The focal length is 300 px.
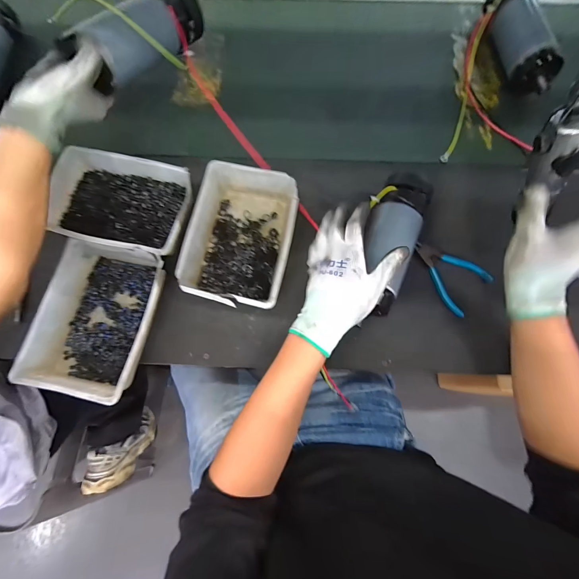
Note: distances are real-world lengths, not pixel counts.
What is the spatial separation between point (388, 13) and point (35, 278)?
82.7 centimetres

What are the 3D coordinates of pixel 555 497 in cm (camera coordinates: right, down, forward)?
(29.6, 23.2, 32.8)

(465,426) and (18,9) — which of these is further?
(465,426)

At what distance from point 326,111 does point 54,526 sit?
5.206 ft

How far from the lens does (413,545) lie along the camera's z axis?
1.001 ft

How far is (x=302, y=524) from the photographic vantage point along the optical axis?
33.5cm

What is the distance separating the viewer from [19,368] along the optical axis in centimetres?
37.3

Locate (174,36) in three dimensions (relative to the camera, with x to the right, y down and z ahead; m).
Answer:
(-0.170, -0.371, 0.439)

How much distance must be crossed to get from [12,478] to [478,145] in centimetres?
95.9

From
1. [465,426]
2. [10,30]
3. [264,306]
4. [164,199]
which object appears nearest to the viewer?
[264,306]

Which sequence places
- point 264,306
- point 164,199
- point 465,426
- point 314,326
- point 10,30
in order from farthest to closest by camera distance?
point 465,426 → point 10,30 → point 164,199 → point 264,306 → point 314,326

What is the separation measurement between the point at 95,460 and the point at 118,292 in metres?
0.51

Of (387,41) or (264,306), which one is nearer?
(264,306)

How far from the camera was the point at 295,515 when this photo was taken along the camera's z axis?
0.34 m

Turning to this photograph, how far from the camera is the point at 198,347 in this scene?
0.43 m

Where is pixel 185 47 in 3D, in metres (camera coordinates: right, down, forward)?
(-0.160, -0.373, 0.460)

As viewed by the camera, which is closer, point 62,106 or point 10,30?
point 62,106

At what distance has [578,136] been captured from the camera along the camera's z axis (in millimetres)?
293

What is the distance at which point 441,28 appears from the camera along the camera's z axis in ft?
2.00

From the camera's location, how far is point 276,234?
47.5 cm

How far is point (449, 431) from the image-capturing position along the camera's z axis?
1097 millimetres

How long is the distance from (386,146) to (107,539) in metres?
1.70

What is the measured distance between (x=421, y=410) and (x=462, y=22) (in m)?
1.20
